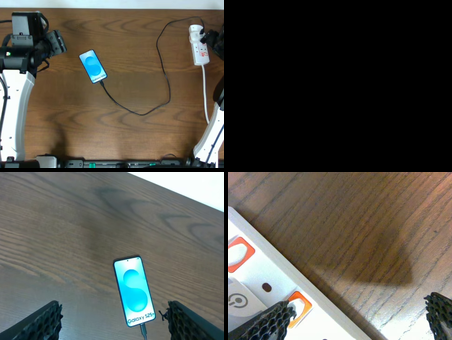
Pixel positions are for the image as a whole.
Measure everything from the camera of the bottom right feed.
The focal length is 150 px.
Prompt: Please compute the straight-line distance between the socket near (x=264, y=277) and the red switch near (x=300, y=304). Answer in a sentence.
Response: The socket near (x=264, y=277) and the red switch near (x=300, y=304) are 3.0 centimetres apart.

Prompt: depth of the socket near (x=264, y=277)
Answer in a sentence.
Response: The estimated depth of the socket near (x=264, y=277) from the camera is 10.5 centimetres.

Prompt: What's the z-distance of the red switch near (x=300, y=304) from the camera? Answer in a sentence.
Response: Relative to the camera, the red switch near (x=300, y=304) sits at a depth of 10.5 centimetres.

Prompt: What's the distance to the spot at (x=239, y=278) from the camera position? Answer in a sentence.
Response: The spot at (x=239, y=278) is at a depth of 10.4 centimetres.

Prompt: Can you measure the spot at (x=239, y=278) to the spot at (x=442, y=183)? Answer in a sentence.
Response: The segment joining the spot at (x=239, y=278) and the spot at (x=442, y=183) has a length of 14.9 centimetres.

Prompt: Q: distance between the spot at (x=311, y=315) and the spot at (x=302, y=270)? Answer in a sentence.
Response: A string stretched from the spot at (x=311, y=315) to the spot at (x=302, y=270) would measure 3.6 centimetres.

